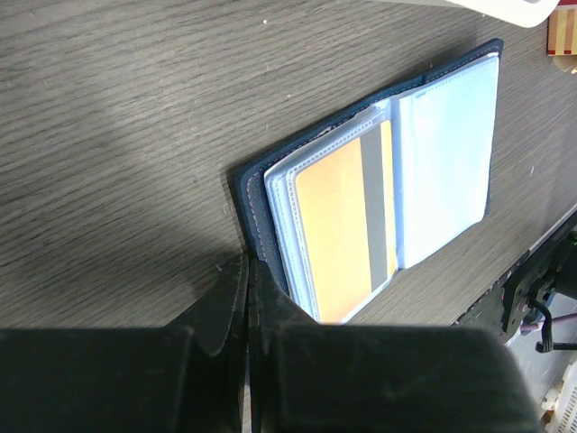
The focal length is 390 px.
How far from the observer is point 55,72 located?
90 mm

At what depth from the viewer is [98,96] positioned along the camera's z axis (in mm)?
98

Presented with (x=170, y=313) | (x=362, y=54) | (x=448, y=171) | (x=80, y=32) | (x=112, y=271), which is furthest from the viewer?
(x=448, y=171)

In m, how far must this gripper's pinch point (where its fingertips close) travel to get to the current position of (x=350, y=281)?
0.06

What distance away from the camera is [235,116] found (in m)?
0.13

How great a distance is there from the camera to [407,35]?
171 mm

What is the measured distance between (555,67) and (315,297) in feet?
0.81

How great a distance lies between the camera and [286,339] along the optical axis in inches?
1.35

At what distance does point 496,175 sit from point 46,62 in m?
0.28

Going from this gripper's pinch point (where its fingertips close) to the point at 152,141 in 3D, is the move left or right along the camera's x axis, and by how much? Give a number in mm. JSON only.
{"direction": "left", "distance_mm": 23}

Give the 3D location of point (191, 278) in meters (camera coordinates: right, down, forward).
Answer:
(-0.035, 0.022, 0.138)

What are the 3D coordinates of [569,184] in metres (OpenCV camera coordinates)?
(0.270, -0.031, 0.399)

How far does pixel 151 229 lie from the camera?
121 millimetres

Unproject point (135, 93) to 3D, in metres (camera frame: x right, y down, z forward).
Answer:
(-0.042, -0.034, 0.104)

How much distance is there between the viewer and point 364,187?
0.555 ft

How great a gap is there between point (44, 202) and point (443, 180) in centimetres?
17.9

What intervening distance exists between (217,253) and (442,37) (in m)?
0.14

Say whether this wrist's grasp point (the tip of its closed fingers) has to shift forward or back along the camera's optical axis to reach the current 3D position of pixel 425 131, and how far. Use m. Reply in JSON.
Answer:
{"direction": "forward", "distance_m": 0.033}

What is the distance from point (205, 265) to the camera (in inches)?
5.51

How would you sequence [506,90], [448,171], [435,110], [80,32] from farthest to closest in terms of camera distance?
[506,90] > [448,171] > [435,110] > [80,32]

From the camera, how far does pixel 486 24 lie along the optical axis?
0.21m

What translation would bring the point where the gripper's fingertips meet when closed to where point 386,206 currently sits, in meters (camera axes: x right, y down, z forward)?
(0.062, -0.023, 0.036)

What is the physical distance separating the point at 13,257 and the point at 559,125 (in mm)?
377

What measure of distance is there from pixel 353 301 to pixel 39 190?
14.4cm

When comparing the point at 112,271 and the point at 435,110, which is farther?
the point at 435,110

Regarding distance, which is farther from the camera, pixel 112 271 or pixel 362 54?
pixel 362 54

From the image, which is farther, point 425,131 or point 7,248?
point 425,131
